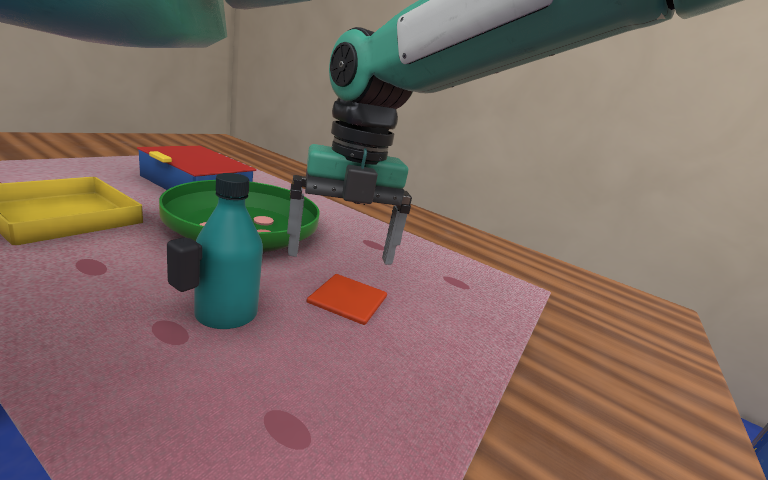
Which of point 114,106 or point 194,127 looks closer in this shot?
point 114,106

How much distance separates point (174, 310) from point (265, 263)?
0.519ft

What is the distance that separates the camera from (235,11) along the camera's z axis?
2.817 metres

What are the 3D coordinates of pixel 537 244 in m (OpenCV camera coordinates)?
(0.840, 0.025, 2.024)

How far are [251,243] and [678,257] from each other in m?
1.990

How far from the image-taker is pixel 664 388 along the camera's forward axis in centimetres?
48.6

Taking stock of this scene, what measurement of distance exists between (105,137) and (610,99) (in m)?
1.973

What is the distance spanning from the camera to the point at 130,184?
743 mm

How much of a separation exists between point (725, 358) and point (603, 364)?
1775 millimetres

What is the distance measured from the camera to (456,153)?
215.0cm

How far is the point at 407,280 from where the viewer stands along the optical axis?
60.7 centimetres

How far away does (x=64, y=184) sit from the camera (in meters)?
0.627

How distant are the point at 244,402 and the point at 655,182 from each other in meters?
1.963

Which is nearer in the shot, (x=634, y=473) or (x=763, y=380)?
(x=634, y=473)

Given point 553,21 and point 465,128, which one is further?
point 465,128

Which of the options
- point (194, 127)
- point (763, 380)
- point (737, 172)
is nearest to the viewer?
point (737, 172)

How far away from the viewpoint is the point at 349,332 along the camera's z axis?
45.4 centimetres

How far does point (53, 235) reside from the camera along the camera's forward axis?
20.01 inches

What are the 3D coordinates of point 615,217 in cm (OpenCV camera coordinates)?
(112.7, -11.0, 180.0)

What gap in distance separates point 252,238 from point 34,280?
0.871 feet

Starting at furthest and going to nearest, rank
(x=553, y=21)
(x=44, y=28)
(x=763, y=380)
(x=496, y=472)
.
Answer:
(x=763, y=380) → (x=496, y=472) → (x=553, y=21) → (x=44, y=28)

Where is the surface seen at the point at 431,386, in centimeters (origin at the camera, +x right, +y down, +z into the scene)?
(5.1, 15.8, 39.8)

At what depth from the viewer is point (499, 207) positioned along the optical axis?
2.089m
